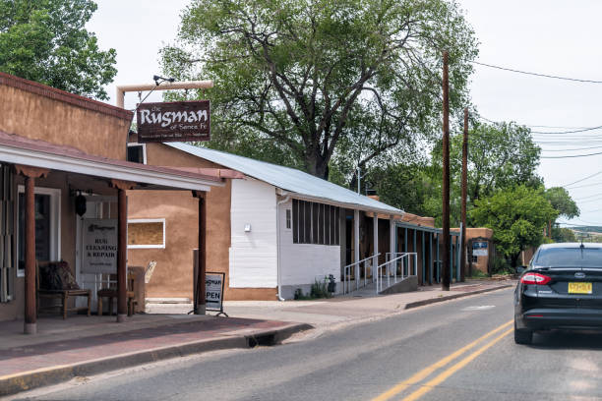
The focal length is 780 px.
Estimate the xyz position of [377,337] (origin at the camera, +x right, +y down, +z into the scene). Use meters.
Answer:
(1.33, 2.40, 13.62)

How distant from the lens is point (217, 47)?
4150 centimetres

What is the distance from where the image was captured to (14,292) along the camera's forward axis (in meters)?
14.2

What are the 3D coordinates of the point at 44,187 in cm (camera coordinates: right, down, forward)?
(-504, -26, 1533)

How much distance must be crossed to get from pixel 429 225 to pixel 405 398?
126 feet

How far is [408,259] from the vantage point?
30.3 m

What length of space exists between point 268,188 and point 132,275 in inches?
289

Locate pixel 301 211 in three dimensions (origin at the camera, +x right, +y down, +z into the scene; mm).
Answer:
(15, 355, 24469)

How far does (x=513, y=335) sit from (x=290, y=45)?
2931cm

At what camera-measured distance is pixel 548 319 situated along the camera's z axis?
11.2 meters

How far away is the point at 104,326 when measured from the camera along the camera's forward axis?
13.7 meters

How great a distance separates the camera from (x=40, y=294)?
48.6 feet

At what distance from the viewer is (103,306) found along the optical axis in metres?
16.7

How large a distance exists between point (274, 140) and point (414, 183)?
1420cm

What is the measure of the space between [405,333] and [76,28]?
32.8m

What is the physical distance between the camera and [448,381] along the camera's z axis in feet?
28.6

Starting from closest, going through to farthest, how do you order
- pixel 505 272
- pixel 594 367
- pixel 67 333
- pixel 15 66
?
pixel 594 367, pixel 67 333, pixel 15 66, pixel 505 272

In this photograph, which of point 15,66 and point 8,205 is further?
point 15,66

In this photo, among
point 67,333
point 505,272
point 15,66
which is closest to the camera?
point 67,333

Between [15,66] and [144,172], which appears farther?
[15,66]

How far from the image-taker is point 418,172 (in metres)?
48.8

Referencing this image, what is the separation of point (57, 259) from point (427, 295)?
14.6 metres

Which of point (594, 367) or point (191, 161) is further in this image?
point (191, 161)
